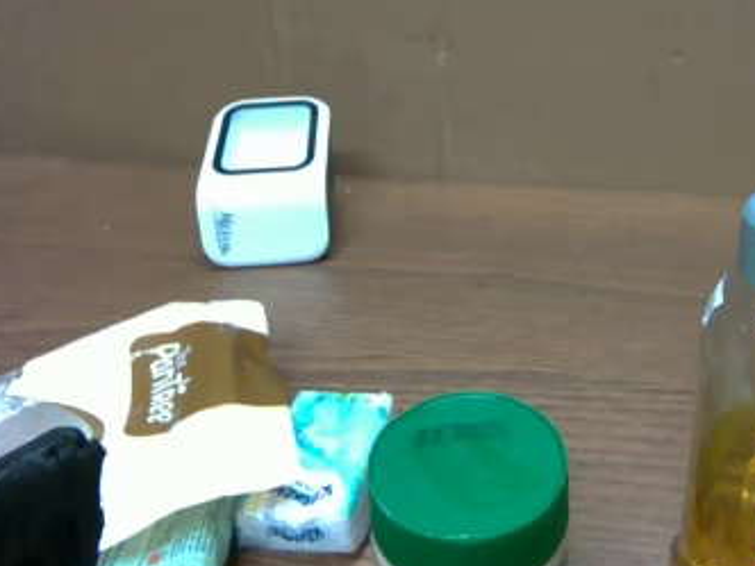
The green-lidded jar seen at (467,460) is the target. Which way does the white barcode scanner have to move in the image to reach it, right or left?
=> Right
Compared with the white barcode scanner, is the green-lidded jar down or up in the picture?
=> Down
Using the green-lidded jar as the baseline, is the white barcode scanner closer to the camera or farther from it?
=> Farther
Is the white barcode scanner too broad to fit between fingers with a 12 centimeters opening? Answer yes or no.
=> No
